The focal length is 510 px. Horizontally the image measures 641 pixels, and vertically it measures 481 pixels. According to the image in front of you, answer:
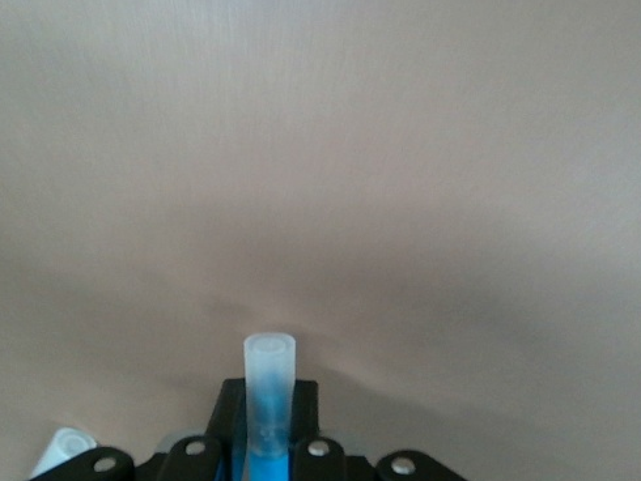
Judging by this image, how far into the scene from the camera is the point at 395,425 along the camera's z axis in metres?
0.187

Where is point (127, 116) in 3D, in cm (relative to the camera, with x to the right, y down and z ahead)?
(-6.4, -4.1, 16.5)

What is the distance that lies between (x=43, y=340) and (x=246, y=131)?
106 mm

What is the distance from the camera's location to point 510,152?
0.548 ft

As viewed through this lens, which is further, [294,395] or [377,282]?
[377,282]

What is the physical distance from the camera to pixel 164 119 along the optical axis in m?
0.165

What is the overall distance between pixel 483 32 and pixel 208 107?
3.59 inches

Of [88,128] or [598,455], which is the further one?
[598,455]

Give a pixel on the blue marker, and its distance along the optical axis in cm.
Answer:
(270, 476), 15.0 cm

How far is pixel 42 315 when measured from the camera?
17.9cm

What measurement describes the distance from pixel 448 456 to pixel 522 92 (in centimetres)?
13.2

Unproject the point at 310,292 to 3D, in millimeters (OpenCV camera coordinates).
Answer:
(-4, 18, 177)

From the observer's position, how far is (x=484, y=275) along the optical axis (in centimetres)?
17.5

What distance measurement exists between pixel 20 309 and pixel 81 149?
6.3cm

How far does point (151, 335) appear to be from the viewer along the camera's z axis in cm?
18.0

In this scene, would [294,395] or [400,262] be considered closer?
[294,395]

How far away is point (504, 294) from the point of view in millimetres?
177

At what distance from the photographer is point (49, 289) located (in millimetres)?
177
